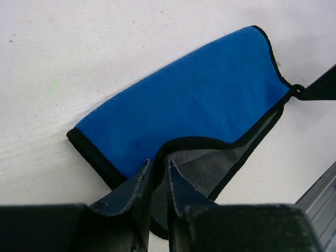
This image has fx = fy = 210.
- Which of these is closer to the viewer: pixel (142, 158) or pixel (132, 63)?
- I'd say pixel (142, 158).
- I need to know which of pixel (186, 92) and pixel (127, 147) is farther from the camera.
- That's pixel (186, 92).
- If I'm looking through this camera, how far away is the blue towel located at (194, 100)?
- 21.8 cm, roughly.
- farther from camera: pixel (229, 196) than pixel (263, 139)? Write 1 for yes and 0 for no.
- 0
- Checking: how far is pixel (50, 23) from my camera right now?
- It's 18.7 cm away.
